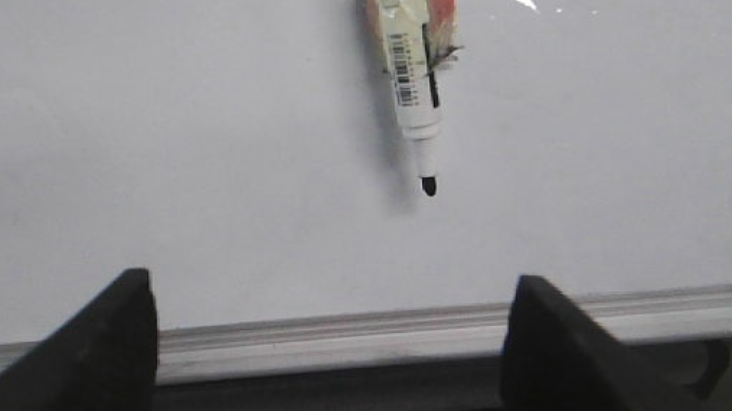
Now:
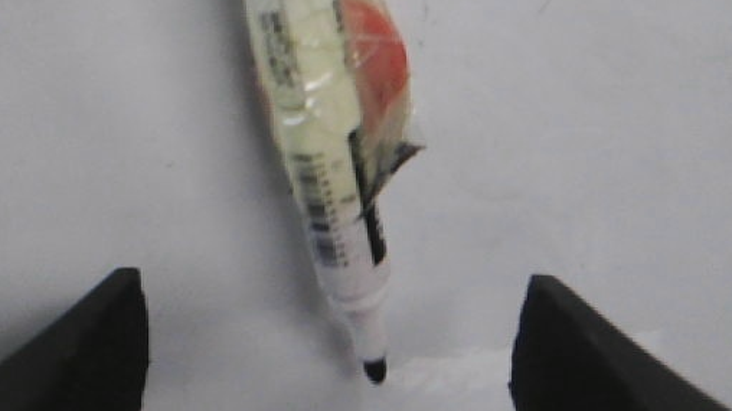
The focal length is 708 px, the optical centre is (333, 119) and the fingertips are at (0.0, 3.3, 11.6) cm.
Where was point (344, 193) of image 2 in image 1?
[418, 58]
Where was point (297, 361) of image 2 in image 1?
[379, 195]
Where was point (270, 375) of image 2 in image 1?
[361, 200]
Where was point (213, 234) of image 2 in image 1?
[331, 105]
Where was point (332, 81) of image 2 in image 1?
out of view
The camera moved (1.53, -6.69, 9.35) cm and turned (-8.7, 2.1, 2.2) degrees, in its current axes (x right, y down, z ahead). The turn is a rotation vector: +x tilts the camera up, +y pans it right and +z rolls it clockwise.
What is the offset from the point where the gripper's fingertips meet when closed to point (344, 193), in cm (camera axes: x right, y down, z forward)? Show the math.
In image 1: (418, 58)
Lens distortion: small
Without the rotation = (418, 58) rotated by (8.7, -2.1, -2.2) degrees = (389, -55)
Parallax in y = -55 − 193 = -248 px
Pixels from centre = -55 − 119 = -174 px
Depth = (focal length × move down − pixels from centre × move ahead) / parallax = (708 × (-6.69) − (-174) × 9.35) / (-248) = (-4736.52 − (-1626.9)) / (-248) = -3109.62 / (-248) = 12.5 cm
Right of the camera = (x − centre x) × depth / focal length = (344 − 333) × 12.5 / 708 = 0.2 cm
Down from the camera = (y − centre y) × depth / focal length = (193 − 119) × 12.5 / 708 = 1.3 cm
Offset = (right, down, depth) − fingertips = (0.2, 1.3, 12.5) − (0.0, 3.3, 11.6) = (0.2, -2.0, 0.9) cm
Between the fingers? no
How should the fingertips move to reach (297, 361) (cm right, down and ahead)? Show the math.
In image 1: (379, 195)
Lens distortion: small
Without the rotation = (379, 195) rotated by (8.7, -2.1, -2.2) degrees = (354, 86)
Parallax in y = 86 − 361 = -275 px
Pixels from centre = 86 − 119 = -33 px
Depth = (focal length × move down − pixels from centre × move ahead) / parallax = (708 × (-6.69) − (-33) × 9.35) / (-275) = (-4736.52 − (-308.55)) / (-275) = -4427.97 / (-275) = 16.1 cm
Right of the camera = (x − centre x) × depth / focal length = (297 − 333) × 16.1 / 708 = -0.8 cm
Down from the camera = (y − centre y) × depth / focal length = (361 − 119) × 16.1 / 708 = 5.5 cm
Offset = (right, down, depth) − fingertips = (-0.8, 5.5, 16.1) − (0.0, 3.3, 11.6) = (-0.8, 2.2, 4.5) cm
Between the fingers? no
